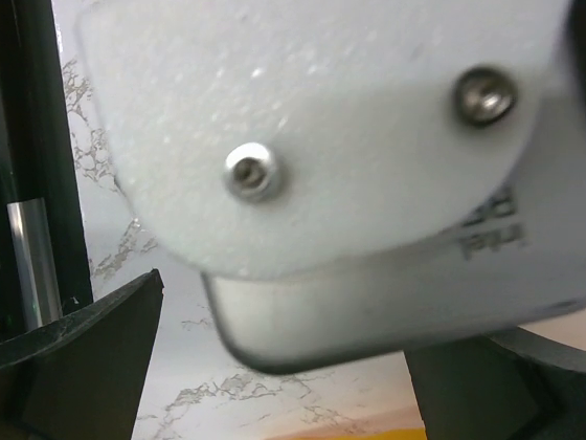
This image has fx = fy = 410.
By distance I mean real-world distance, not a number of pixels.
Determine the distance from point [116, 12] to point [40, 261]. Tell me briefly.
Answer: From point [116, 12] to point [40, 261] it is 263 mm.
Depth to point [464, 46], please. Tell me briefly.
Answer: Point [464, 46] appears at a camera distance of 34 mm.
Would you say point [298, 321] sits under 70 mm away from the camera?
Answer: Yep.
